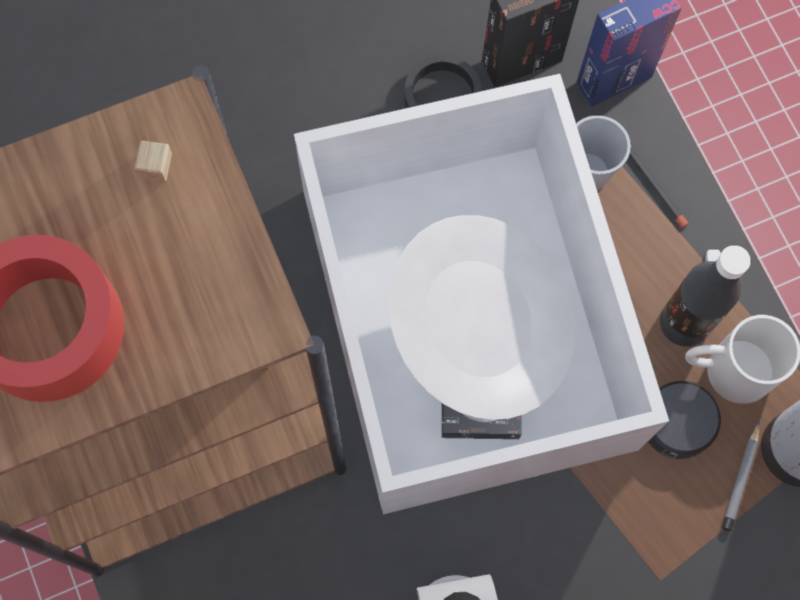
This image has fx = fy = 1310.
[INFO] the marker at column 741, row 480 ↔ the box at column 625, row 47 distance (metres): 0.51
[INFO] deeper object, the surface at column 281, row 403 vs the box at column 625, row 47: box at column 625, row 47
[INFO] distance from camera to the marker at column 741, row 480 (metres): 1.47
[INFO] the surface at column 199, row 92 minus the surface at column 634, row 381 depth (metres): -0.37
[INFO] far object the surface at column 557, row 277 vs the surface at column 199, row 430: surface at column 557, row 277
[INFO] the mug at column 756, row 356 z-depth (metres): 1.52
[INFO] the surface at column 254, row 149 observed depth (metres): 1.60
